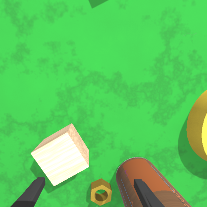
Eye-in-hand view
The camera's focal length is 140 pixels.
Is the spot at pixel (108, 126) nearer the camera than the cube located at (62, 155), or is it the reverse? The cube located at (62, 155) is the nearer one.
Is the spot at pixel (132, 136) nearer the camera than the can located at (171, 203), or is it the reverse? The can located at (171, 203) is the nearer one.
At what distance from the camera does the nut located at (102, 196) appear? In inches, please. Somewhere near 6.8 inches.
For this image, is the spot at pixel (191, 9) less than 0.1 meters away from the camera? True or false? false
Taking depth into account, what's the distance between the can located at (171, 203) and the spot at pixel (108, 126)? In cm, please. Estimated: 9.6 centimeters.
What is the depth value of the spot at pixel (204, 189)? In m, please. Approximately 0.195 meters.
